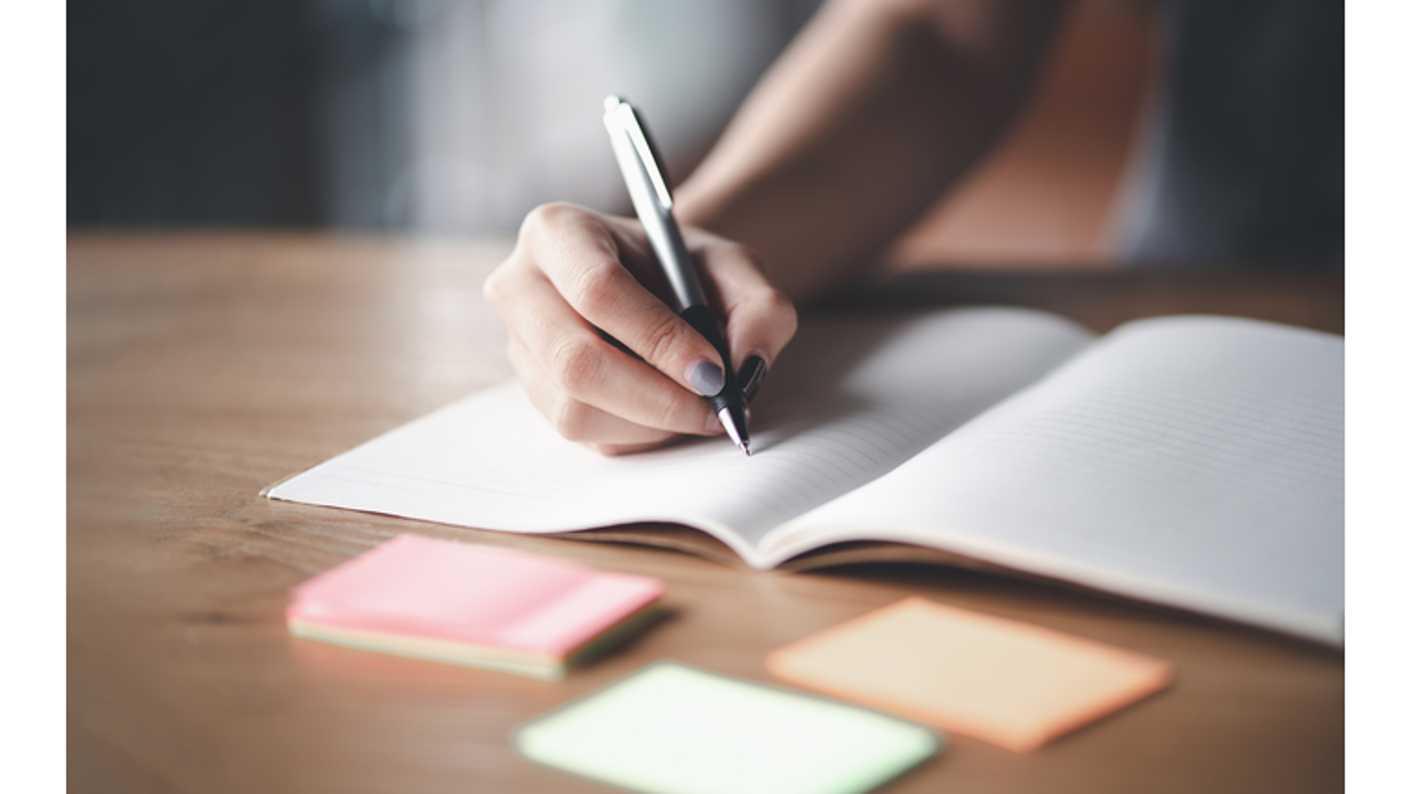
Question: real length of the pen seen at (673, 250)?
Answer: 5.5 inches or so.

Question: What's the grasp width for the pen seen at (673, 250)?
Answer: Probably around 0.4 inches.

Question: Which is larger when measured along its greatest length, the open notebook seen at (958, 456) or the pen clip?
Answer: It'd be the open notebook.

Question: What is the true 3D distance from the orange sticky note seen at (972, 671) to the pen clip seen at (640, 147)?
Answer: That's roughly 10.6 inches.

